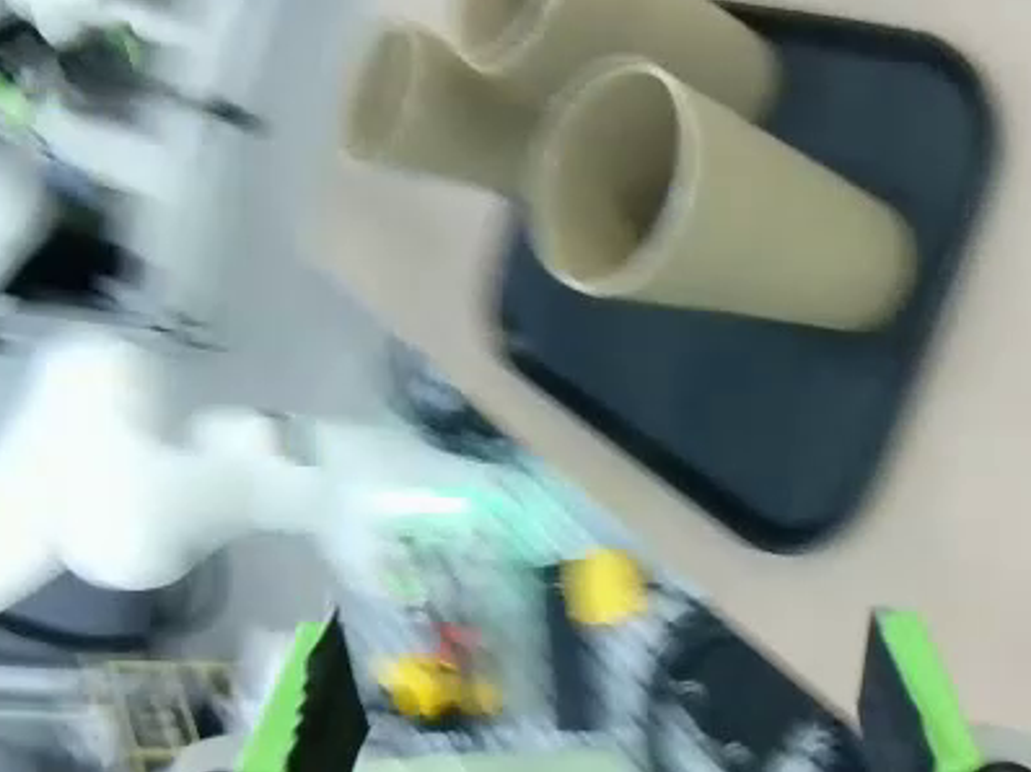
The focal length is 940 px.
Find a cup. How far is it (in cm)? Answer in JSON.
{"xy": [698, 211], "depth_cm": 31.4}
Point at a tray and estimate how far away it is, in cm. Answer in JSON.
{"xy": [768, 418], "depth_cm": 47.2}
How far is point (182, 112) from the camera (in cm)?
369.6
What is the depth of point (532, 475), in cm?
86.2
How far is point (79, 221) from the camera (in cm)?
355.0
